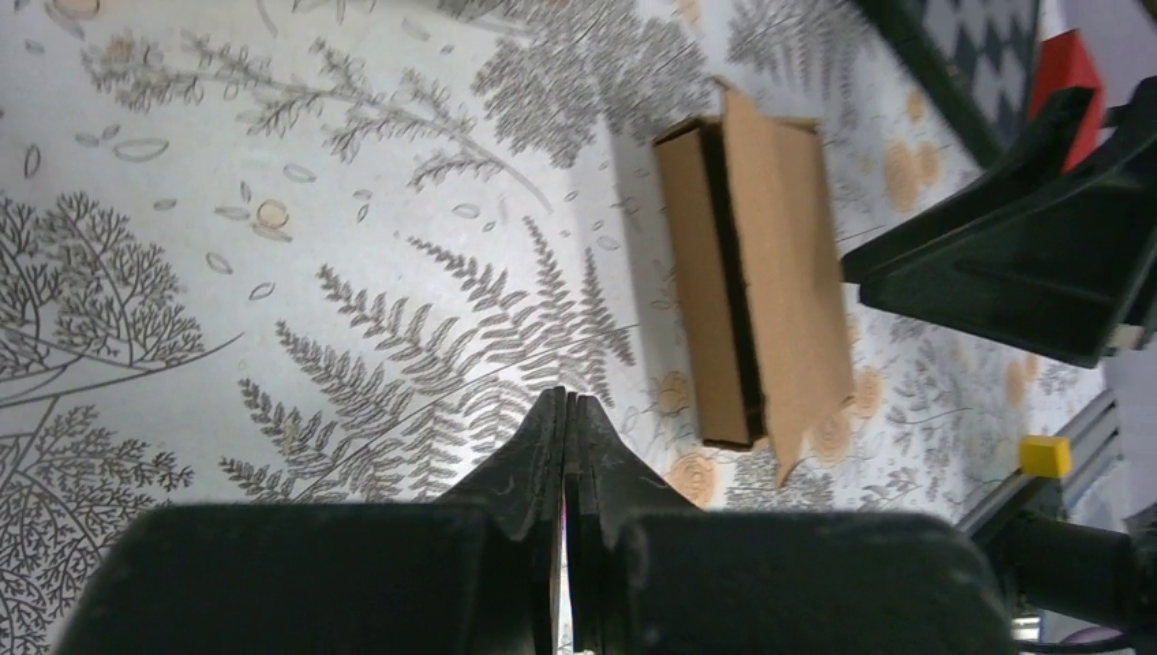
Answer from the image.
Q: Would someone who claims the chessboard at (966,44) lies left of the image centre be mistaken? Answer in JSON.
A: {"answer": "yes"}
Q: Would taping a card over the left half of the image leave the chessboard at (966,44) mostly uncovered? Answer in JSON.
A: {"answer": "yes"}
